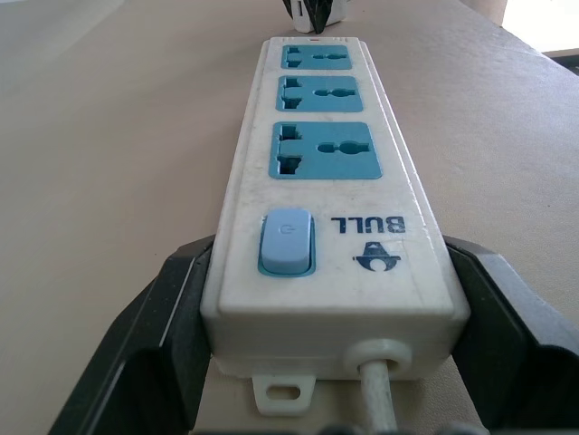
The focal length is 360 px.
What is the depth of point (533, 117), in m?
0.174
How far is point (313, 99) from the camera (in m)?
0.140
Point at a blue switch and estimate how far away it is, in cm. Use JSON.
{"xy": [286, 242], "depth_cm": 7.9}
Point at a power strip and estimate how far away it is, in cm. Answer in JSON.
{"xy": [332, 280], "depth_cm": 7.6}
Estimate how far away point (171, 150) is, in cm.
16.9
